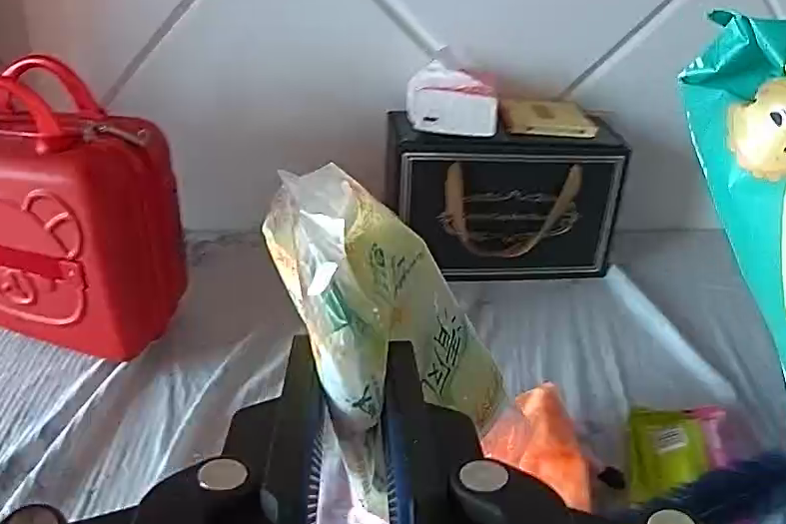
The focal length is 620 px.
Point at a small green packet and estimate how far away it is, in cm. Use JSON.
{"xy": [668, 449], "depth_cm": 43.5}
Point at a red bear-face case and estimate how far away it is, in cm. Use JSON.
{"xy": [49, 235], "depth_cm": 50.4}
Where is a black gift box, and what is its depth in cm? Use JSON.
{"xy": [508, 195], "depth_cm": 66.2}
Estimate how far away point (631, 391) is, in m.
0.541
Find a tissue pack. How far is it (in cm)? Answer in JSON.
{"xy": [453, 100], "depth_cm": 62.7}
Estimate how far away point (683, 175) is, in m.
0.794
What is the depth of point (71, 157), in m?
0.488
